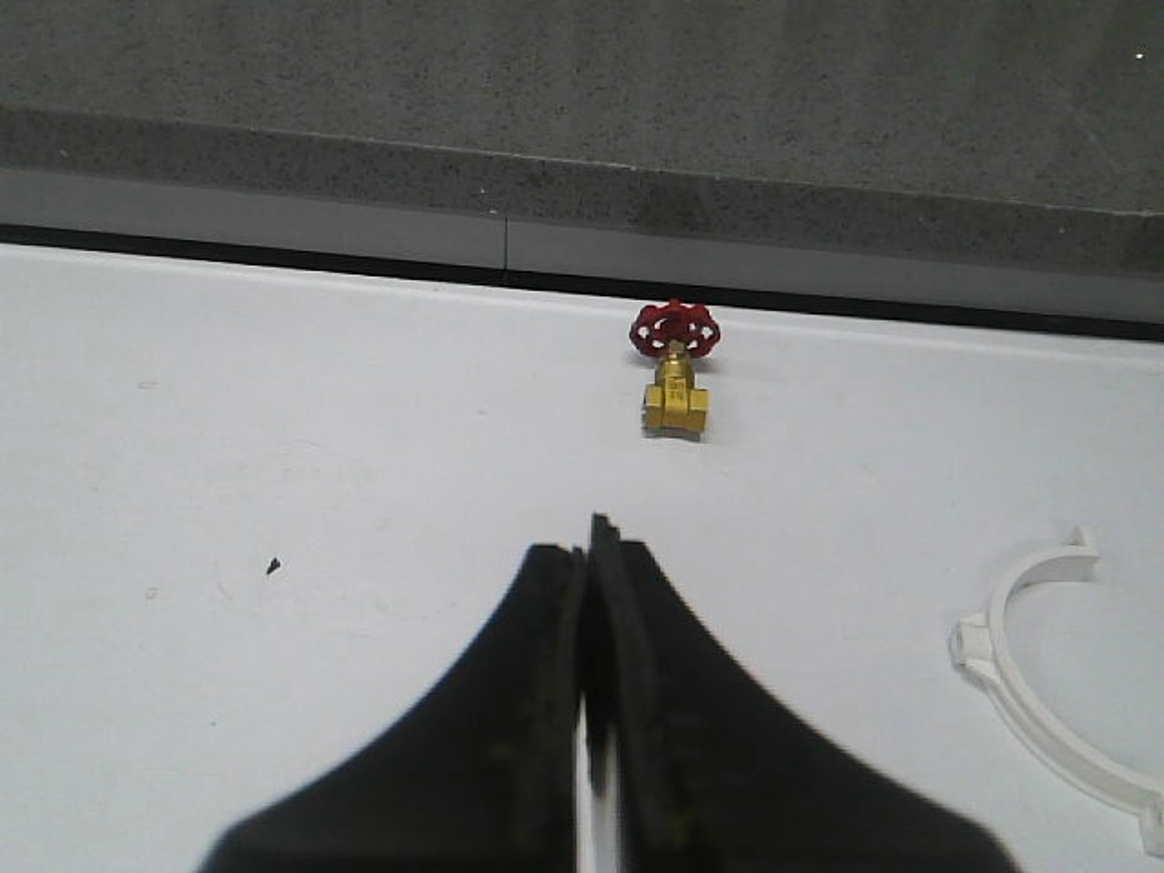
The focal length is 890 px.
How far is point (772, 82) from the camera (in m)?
0.601
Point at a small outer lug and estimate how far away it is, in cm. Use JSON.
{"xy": [979, 646], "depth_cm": 39.1}
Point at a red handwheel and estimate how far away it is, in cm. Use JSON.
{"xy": [684, 322], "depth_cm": 50.5}
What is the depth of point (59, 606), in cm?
38.7
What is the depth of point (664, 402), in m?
0.478
